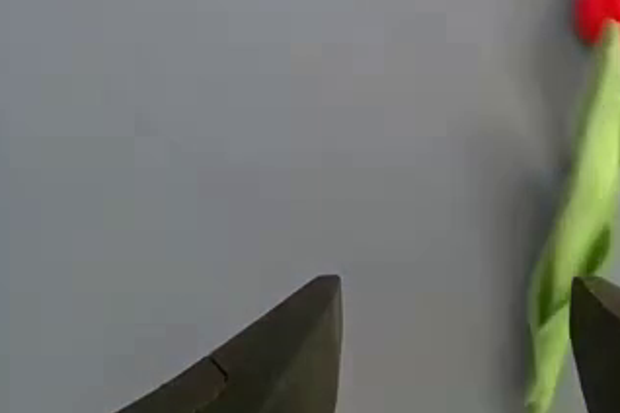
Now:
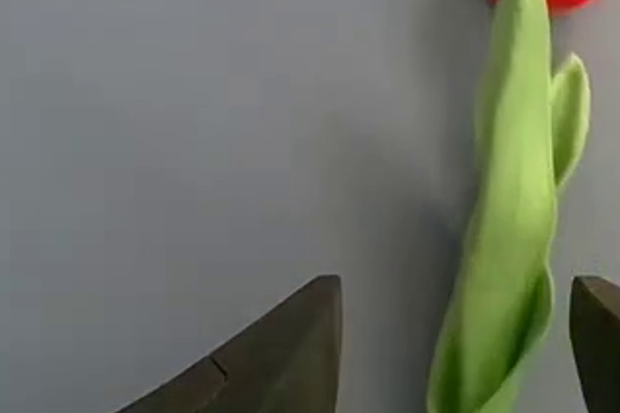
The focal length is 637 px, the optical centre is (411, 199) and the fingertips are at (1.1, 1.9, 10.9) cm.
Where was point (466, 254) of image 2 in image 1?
[558, 216]
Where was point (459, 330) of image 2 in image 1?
[549, 270]
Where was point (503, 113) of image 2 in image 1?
[589, 125]
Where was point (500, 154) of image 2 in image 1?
[585, 152]
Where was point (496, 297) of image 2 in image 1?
[575, 247]
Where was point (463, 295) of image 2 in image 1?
[554, 244]
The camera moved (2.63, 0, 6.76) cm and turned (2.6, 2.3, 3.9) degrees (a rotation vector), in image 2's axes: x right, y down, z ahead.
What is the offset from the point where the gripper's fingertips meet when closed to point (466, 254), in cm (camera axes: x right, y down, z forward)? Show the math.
In image 1: (558, 216)
Lens distortion: small
With the camera's turn undone = (558, 216) rotated by (-2.6, -2.3, -3.9) degrees = (533, 236)
Shift in x = 533 − 466 = 67 px
Pixels from centre = 533 − 411 = 122 px
Depth = (focal length × move right − pixels from centre × move ahead) / shift = (637 × 2.63 − 122 × 6.76) / 67 = (1675.31 − 824.72) / 67 = 850.59 / 67 = 12.7 cm
Right of the camera = (x − centre x) × depth / focal length = (466 − 411) × 12.7 / 637 = 1.1 cm
Down from the camera = (y − centre y) × depth / focal length = (254 − 199) × 12.7 / 637 = 1.1 cm
Offset = (right, down, depth) − fingertips = (1.1, 1.1, 12.7) − (1.1, 1.9, 10.9) = (0.0, -0.8, 1.8) cm
Between the fingers? no
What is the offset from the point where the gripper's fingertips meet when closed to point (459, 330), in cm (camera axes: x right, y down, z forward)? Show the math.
In image 1: (549, 270)
Lens distortion: small
With the camera's turn undone = (549, 270) rotated by (-2.6, -2.3, -3.9) degrees = (529, 290)
Shift in x = 529 − 459 = 70 px
Pixels from centre = 529 − 411 = 118 px
Depth = (focal length × move right − pixels from centre × move ahead) / shift = (637 × 2.63 − 118 × 6.76) / 70 = (1675.31 − 797.68) / 70 = 877.63 / 70 = 12.5 cm
Right of the camera = (x − centre x) × depth / focal length = (459 − 411) × 12.5 / 637 = 0.9 cm
Down from the camera = (y − centre y) × depth / focal length = (330 − 199) × 12.5 / 637 = 2.6 cm
Offset = (right, down, depth) − fingertips = (0.9, 2.6, 12.5) − (1.1, 1.9, 10.9) = (-0.2, 0.7, 1.6) cm
Between the fingers? maybe
